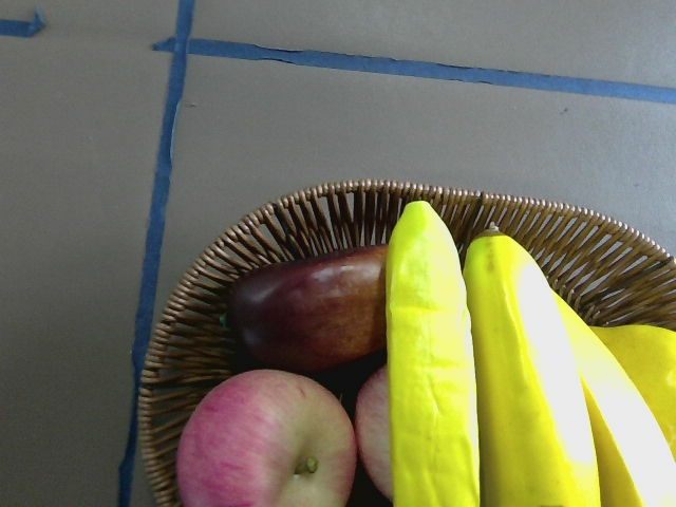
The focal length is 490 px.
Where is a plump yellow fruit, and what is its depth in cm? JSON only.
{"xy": [430, 356], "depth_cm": 18.4}
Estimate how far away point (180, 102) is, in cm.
30.0
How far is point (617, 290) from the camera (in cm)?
28.0
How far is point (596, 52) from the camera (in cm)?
31.0
